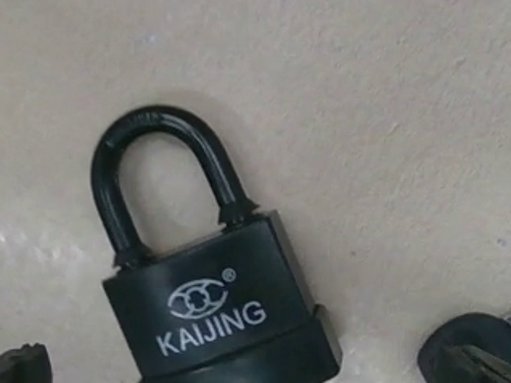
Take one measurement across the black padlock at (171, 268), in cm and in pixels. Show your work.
Physical size ≈ 5.3 cm
Edges: (106, 294), (281, 226)
Size in the image = sqrt((281 - 106)^2 + (294 - 226)^2) = 188 px
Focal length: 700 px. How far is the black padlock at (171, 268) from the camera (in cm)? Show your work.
Depth = focal length * physical size / size in the image = 700 * 5.3 / 188 = 19.7 cm
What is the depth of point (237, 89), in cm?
20.2
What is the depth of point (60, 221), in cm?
21.8
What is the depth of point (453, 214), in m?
0.199
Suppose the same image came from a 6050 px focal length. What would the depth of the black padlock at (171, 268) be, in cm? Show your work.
Depth = focal length * physical size / size in the image = 6050 * 5.3 / 188 = 170.6 cm
